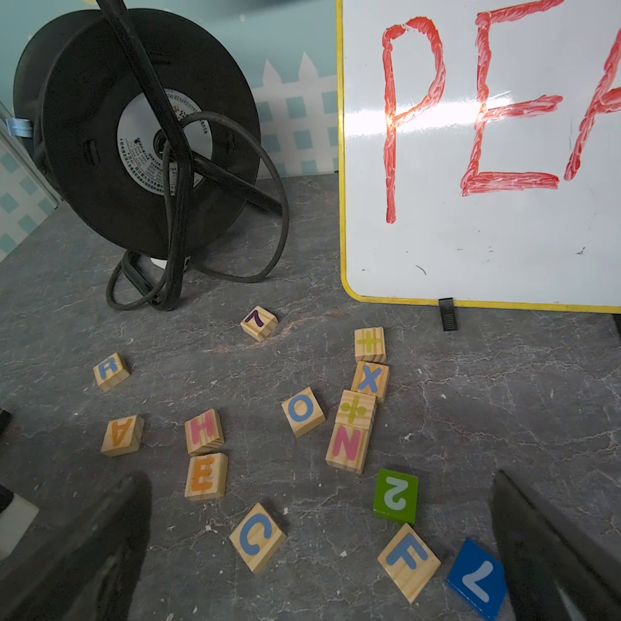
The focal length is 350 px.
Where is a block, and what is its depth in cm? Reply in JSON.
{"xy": [407, 559], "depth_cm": 23.1}
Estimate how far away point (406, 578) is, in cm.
22.5
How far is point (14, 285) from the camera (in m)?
0.57
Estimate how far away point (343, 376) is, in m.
0.34
